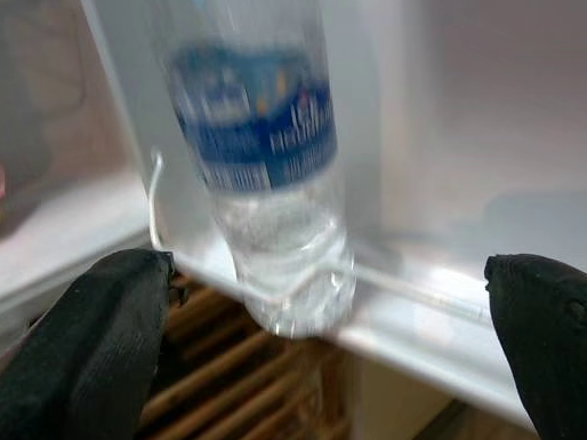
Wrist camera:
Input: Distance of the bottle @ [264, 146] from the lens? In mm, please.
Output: 172 millimetres
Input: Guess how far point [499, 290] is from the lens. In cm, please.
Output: 9.5 centimetres
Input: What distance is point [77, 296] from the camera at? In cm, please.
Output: 7.2 centimetres
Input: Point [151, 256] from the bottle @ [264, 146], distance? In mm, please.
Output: 91 millimetres
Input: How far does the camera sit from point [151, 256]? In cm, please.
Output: 8.9 centimetres
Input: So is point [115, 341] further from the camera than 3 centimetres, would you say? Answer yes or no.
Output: yes
